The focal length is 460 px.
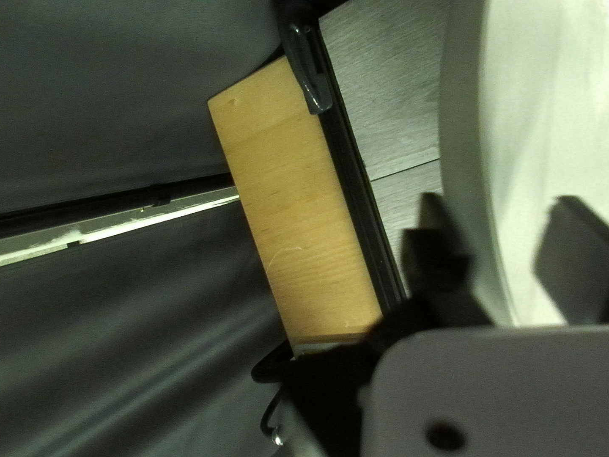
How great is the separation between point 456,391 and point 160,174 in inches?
23.87

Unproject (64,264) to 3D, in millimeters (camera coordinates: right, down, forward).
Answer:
(-278, 42, 535)

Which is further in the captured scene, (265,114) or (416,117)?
(265,114)

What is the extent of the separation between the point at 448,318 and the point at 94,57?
34.8 cm

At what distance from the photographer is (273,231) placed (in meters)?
0.497

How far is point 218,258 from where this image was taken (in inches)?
27.89

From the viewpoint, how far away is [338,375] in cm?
9.8

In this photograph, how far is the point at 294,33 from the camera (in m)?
0.402

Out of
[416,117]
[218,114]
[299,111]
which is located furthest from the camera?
[218,114]

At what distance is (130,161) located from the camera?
544 mm

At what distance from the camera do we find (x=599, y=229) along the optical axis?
126 mm

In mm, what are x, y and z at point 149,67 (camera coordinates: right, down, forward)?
(-132, -138, 394)

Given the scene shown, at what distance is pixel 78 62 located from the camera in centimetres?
34.5

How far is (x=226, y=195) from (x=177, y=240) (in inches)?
4.82

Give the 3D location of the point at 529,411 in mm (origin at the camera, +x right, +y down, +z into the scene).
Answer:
(33, 27, 66)

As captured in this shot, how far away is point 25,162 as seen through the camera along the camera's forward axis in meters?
0.435

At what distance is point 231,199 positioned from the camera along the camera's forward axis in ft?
2.493

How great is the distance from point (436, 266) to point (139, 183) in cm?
56.3

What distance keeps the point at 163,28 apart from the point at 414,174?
0.780ft

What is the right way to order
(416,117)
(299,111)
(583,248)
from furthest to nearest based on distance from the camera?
(299,111) > (416,117) > (583,248)

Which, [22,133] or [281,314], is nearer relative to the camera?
[22,133]

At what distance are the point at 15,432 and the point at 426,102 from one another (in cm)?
49.9

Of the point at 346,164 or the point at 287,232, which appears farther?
the point at 287,232
